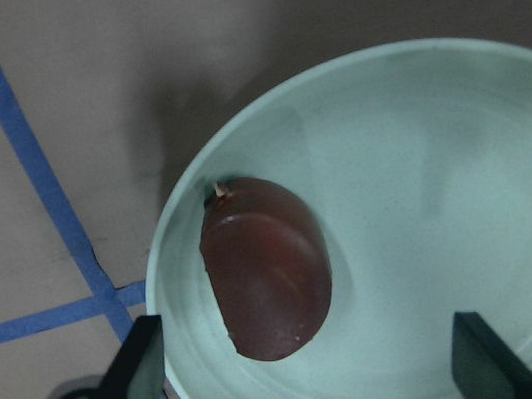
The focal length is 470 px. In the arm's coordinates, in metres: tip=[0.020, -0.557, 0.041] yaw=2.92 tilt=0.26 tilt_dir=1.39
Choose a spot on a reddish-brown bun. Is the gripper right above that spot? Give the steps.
Reddish-brown bun: pixel (266, 281)
Spot straight below the gripper: (304, 323)
Offset right in the picture ≈ -0.012 m
Offset up in the picture ≈ 0.018 m
Picture right, in the arm's axes = (cos(yaw), sin(yaw)) = (cos(2.92), sin(2.92)) = (-0.976, 0.220)
Picture up, in the arm's axes = (-sin(yaw), cos(yaw)) = (-0.220, -0.976)
Move = offset right · picture right + offset up · picture up = -0.012 · (-0.976, 0.220) + 0.018 · (-0.220, -0.976) = (0.008, -0.020) m
New position = tip + move = (0.020, -0.557) + (0.008, -0.020) = (0.028, -0.577) m
Length of the move = √(0.008² + (-0.020)²) = 0.022 m
Lined up (within 0.02 m)? 0.022 ≥ 0.02, so no
